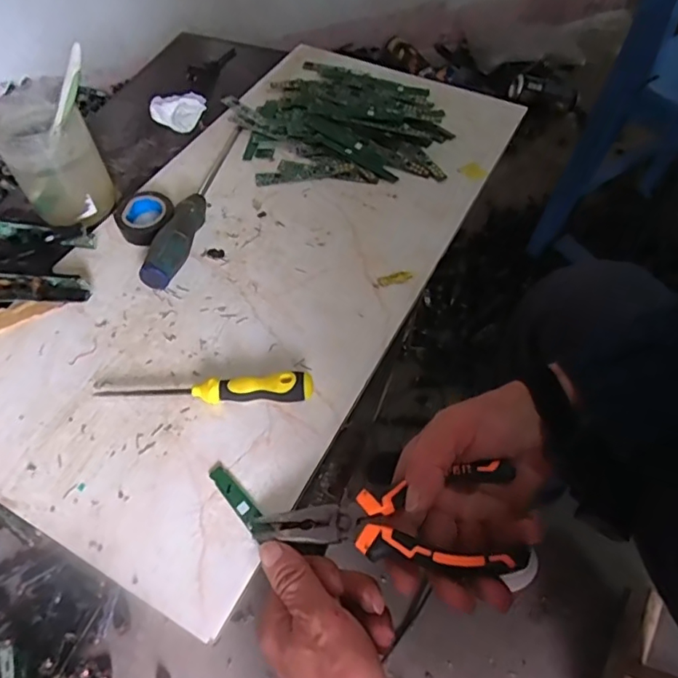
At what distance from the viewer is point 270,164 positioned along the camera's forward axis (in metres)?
0.55

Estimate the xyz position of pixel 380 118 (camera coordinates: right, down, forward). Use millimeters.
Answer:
(43, -230, 558)

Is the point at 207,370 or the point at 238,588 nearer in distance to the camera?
the point at 238,588

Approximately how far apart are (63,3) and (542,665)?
143.1 centimetres

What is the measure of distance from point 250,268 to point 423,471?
0.25 m

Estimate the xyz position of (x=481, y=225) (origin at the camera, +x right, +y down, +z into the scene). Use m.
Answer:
(0.279, -0.222, 1.042)

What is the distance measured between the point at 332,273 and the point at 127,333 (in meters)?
0.18

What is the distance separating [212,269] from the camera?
18.52 inches

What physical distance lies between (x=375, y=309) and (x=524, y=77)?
86.7cm

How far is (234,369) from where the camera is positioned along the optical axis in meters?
0.41

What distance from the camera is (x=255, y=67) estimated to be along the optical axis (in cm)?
66.8

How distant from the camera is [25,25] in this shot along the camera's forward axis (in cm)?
108.8

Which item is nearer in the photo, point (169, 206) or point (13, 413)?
point (13, 413)

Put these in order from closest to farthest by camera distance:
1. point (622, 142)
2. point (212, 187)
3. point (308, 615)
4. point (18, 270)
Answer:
point (308, 615), point (18, 270), point (212, 187), point (622, 142)

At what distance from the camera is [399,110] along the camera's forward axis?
0.57 metres

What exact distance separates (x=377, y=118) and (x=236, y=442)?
37.0 cm

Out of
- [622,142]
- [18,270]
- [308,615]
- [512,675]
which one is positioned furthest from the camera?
[622,142]

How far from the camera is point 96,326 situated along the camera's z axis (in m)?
0.43

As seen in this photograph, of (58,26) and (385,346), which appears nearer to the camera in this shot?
(385,346)

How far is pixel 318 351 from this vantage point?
0.42 metres

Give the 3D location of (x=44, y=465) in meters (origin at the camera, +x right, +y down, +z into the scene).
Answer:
(-0.201, 0.086, 0.365)

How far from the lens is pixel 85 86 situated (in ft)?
4.06

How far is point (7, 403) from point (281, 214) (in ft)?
0.91
